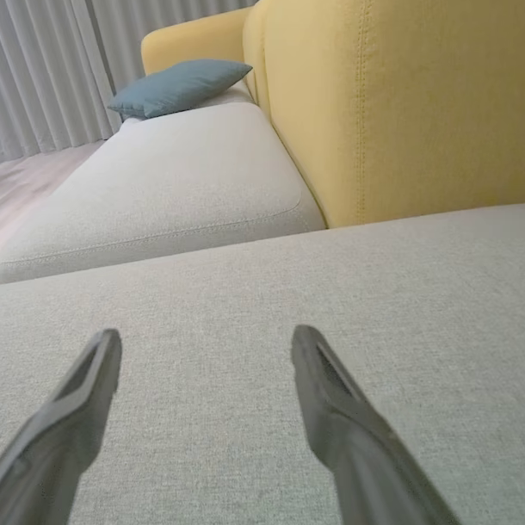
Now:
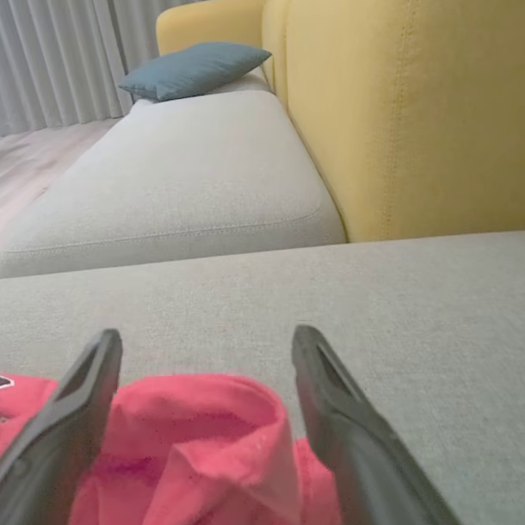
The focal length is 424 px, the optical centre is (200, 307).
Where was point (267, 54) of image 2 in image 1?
[248, 68]
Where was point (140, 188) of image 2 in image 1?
[129, 196]
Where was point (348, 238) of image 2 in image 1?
[326, 227]
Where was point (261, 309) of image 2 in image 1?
[239, 287]
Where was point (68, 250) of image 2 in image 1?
[62, 256]
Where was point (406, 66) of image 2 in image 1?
[365, 62]
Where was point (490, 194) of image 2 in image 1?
[455, 177]
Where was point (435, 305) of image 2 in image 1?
[399, 271]
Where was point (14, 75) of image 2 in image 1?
[6, 104]
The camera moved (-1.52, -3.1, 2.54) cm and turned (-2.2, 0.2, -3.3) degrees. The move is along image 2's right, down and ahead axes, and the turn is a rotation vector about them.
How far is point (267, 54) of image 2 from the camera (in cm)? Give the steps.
Same point in image 1: (248, 68)
Lens distortion: small
Corrected for the turn = (248, 68) rotated by (2.2, -0.2, 3.3) degrees = (262, 49)
Parallax in x = 262 - 267 = -5 px, too small to triangulate
Depth by eye ≈ 160.2 cm
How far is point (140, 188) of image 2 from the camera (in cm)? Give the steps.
Same point in image 1: (129, 196)
Lens distortion: small
Corrected for the turn = (129, 196) rotated by (2.2, -0.2, 3.3) degrees = (134, 174)
Parallax in y = 174 - 188 = -14 px
Pixels from centre = 174 - 307 = -133 px
Depth = (focal length · move down - pixels from centre · move ahead) / parallax = (424 · (-3.1) - (-133) · 2.54) / (-14) = (-1314.4 - (-337.82)) / (-14) = -976.58 / (-14) = 69.8 cm
